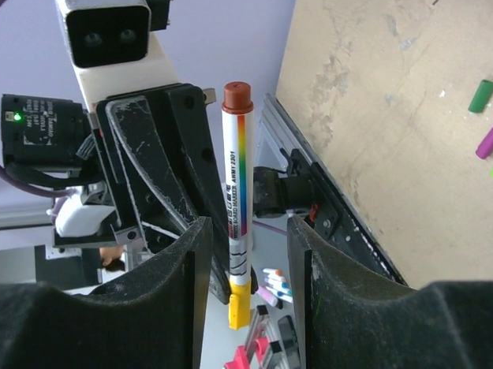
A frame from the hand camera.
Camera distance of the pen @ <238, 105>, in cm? 10.4 cm.
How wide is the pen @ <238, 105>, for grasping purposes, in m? 0.010 m.
